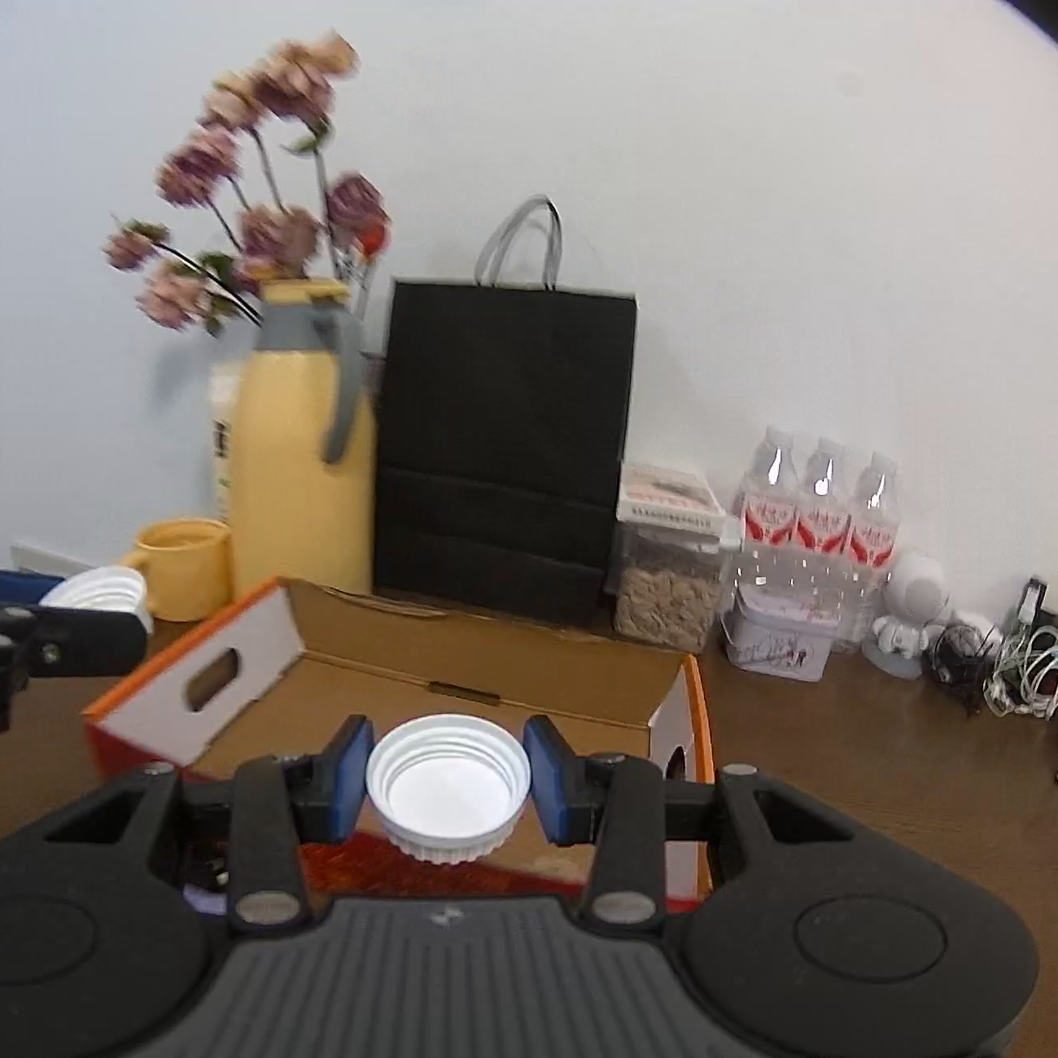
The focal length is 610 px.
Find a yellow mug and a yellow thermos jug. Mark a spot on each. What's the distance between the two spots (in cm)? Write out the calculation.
Yellow mug: at (182, 556), depth ≈ 52.5 cm
Yellow thermos jug: at (304, 420), depth ≈ 48.6 cm
Gap across the image ≈ 16.9 cm
Depth gap = 52.5 − 48.6 = 3.9 cm
Total distance = √(gap across the image² + depth gap²) = √(16.9² + 3.9²) = 17.3 cm
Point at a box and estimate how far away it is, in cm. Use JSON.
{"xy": [774, 633], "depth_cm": 51.8}
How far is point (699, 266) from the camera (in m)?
0.54
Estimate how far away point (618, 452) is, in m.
0.53
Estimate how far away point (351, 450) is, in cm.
51.0
